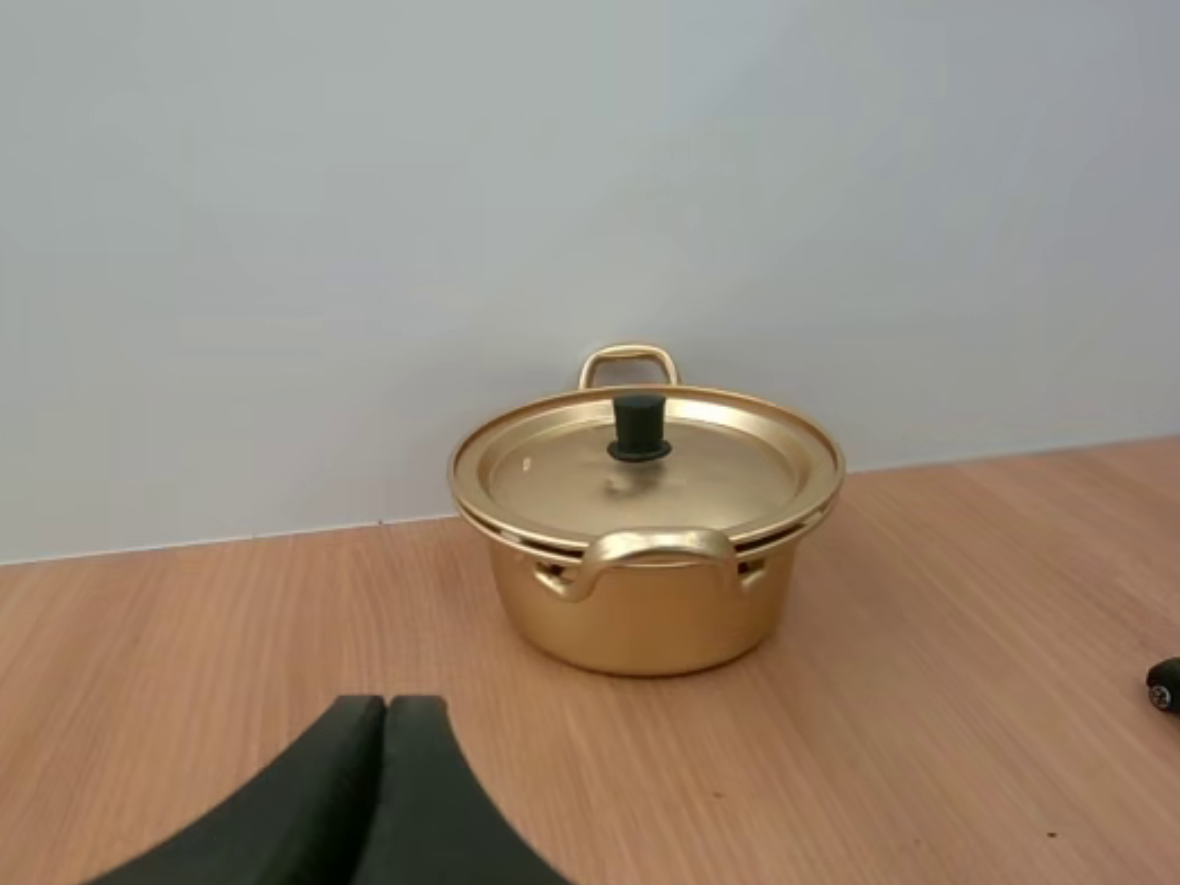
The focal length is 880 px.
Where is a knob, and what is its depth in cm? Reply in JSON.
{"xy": [639, 423], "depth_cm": 37.4}
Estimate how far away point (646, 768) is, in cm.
32.3
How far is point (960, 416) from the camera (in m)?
0.515
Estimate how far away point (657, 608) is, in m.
0.335
